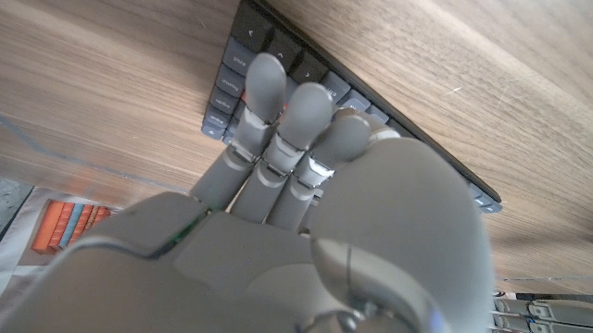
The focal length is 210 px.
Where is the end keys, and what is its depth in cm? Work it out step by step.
Pixel: (243, 55)
Edges: (230, 68), (244, 47)
Apparent size = √((244 - 230)² + (68 - 47)²) = 25 px
Real size ≈ 1.5 cm
Distance = focal length · real size / apparent size = 210 · 1.5 / 25 = 12.6 cm
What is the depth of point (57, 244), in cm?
51.0
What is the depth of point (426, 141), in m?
0.173
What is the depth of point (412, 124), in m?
0.165
